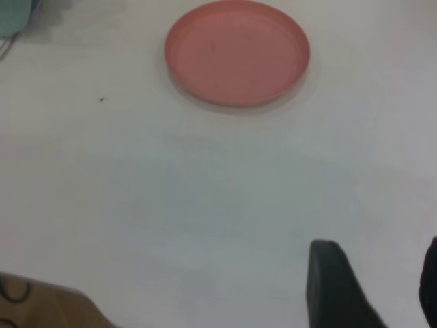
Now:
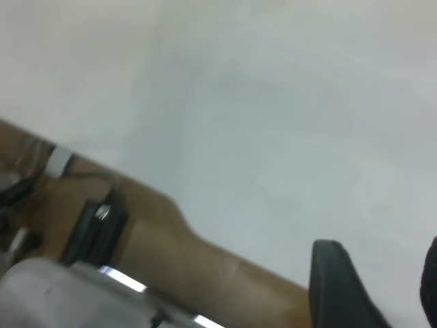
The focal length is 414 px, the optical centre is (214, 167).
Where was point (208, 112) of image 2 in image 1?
[114, 203]
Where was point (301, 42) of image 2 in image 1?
[189, 135]
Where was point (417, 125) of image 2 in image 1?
[295, 188]
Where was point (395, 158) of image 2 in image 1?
[284, 218]
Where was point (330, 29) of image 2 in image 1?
[211, 123]
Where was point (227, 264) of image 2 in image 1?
out of view
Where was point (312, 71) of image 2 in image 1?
[202, 157]
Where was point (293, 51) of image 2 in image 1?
[184, 143]
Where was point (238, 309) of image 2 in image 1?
out of view
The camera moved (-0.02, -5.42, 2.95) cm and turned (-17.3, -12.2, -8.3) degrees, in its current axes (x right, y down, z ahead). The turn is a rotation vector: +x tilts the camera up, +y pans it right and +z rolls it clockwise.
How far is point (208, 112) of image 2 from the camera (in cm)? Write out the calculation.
Same point in image 1: (114, 203)
Lens distortion: small
With the camera's turn undone = (114, 203) rotated by (17.3, 12.2, 8.3) degrees = (208, 69)
Parallax in y = 69 − 112 = -43 px
Pixels from centre = 69 − 167 = -98 px
Depth = (focal length × move down − pixels from centre × move ahead) ÷ parallax = (414 × (-5.42) − (-98) × 2.95) ÷ (-43) = (-2243.88 − (-289.1)) ÷ (-43) = -1954.78 ÷ (-43) = 45.5 cm
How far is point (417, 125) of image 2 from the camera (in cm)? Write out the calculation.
Same point in image 1: (295, 188)
Lens distortion: small
With the camera's turn undone = (295, 188) rotated by (17.3, 12.2, 8.3) degrees = (401, 78)
Parallax in y = 78 − 125 = -47 px
Pixels from centre = 78 − 167 = -89 px
Depth = (focal length × move down − pixels from centre × move ahead) ÷ parallax = (414 × (-5.42) − (-89) × 2.95) ÷ (-47) = (-2243.88 − (-262.55)) ÷ (-47) = -1981.33 ÷ (-47) = 42.2 cm
